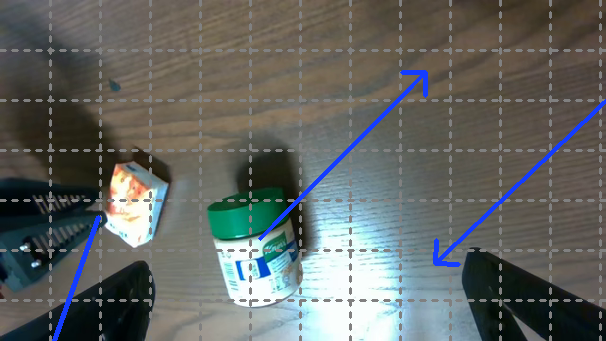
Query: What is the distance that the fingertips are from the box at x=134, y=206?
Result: 26.1 cm.
